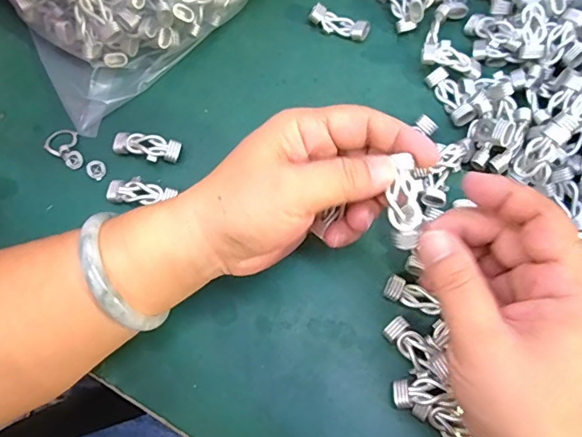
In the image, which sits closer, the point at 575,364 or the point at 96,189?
the point at 575,364

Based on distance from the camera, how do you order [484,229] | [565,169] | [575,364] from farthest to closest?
[565,169] > [484,229] > [575,364]

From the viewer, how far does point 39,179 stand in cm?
31.9

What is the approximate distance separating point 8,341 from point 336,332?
17.7 cm

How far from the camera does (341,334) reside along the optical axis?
0.289m

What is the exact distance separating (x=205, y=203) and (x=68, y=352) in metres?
0.109

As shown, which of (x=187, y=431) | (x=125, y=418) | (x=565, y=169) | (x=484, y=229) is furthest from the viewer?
(x=125, y=418)

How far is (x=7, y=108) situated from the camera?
0.338 m

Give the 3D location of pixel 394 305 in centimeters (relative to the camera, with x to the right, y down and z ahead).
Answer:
(6.3, 5.4, 29.5)

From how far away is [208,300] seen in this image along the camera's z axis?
0.297 m

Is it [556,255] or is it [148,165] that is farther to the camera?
[148,165]

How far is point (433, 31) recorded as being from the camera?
1.129 feet

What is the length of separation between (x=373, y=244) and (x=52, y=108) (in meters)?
0.247

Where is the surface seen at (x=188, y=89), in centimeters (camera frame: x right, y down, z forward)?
(-7.5, -9.5, 34.5)

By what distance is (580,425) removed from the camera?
18.8cm

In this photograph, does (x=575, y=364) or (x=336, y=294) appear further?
(x=336, y=294)

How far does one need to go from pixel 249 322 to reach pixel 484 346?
14.3 cm

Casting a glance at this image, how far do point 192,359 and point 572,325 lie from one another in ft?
0.652

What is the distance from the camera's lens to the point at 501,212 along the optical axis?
8.57 inches

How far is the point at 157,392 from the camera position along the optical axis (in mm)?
279

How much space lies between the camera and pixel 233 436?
271 mm

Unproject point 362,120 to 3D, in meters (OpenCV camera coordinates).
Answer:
(0.035, -0.047, 0.230)

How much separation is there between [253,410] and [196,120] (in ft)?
0.648
